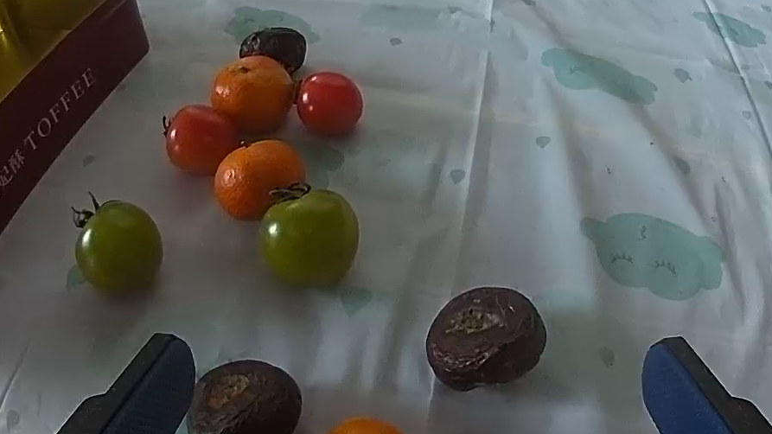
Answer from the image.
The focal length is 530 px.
distance camera to the dark wrinkled fruit @ column 488, row 337 (cm): 16
the dark wrinkled fruit @ column 488, row 337 aperture needed (cm): 4
sensor-to-cloth @ column 641, row 118 distance (cm): 28
